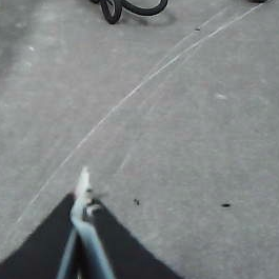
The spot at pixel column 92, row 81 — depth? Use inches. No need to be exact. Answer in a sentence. The spot at pixel column 92, row 81 is at a depth of 16 in.
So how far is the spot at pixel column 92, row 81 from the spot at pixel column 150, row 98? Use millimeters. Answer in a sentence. The distance separating the spot at pixel column 92, row 81 and the spot at pixel column 150, row 98 is roughly 54 mm.
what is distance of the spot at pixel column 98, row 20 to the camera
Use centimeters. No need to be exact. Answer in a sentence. In camera coordinates, the spot at pixel column 98, row 20 has a depth of 50 cm.
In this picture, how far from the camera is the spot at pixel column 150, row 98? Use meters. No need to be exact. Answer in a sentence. Looking through the camera, the spot at pixel column 150, row 98 is about 0.38 m away.
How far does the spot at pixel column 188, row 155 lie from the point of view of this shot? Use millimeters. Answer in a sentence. Relative to the camera, the spot at pixel column 188, row 155 sits at a depth of 328 mm.
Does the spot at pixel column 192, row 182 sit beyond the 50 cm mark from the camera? Nope
